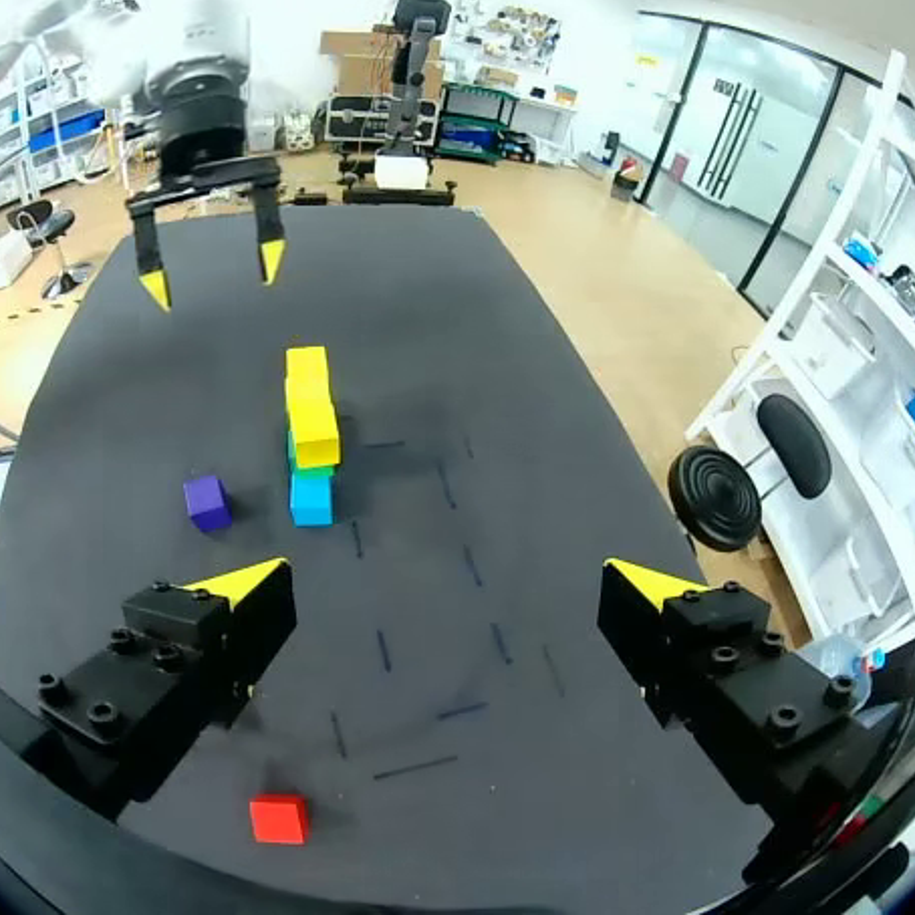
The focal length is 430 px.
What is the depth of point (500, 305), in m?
0.560
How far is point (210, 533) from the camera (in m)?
0.287
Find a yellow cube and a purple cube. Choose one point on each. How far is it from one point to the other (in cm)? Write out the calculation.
Yellow cube: at (313, 420), depth: about 27.1 cm
Purple cube: at (204, 492), depth: about 27.7 cm
Difference in the image plane: about 11.1 cm
Depth difference = 27.7 - 27.1 = 0.6 cm
Total distance = sqrt(difference in the image plane^2 + depth difference^2) = sqrt(11.1^2 + 0.6^2) = 11.1 cm
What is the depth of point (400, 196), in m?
2.247
